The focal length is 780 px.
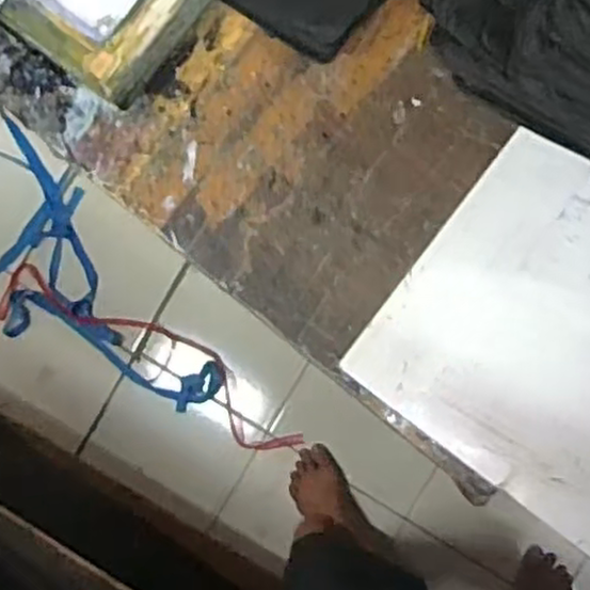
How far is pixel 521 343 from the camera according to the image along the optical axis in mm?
600

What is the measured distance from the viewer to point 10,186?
1.515 metres

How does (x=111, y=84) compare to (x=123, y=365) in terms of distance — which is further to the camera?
(x=123, y=365)

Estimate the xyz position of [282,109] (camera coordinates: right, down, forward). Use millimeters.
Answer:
(-10, -153, 660)

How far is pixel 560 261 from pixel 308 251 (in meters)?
0.199

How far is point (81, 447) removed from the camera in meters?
1.445

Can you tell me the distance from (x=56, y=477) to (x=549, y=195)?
1141mm

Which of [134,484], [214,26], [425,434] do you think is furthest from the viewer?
[134,484]

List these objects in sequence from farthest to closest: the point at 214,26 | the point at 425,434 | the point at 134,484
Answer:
the point at 134,484, the point at 214,26, the point at 425,434

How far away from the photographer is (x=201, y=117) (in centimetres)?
67.0

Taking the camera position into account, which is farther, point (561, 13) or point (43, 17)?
point (43, 17)

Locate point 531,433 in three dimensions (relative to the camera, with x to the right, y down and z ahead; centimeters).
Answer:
(18.1, 10.6, 58.1)

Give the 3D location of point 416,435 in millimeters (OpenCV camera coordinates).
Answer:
(97, 112, 609)

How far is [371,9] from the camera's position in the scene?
65.4 cm

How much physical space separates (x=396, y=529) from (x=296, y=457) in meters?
0.218

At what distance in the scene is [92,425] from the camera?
56.88 inches

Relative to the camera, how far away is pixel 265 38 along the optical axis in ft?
2.203

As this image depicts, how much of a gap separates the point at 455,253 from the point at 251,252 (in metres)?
0.166

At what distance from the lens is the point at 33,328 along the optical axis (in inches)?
58.54

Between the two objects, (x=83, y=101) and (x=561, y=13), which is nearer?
(x=561, y=13)

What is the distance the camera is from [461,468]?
1.963ft

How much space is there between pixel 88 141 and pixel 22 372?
3.008 ft

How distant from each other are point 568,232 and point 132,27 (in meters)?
0.382
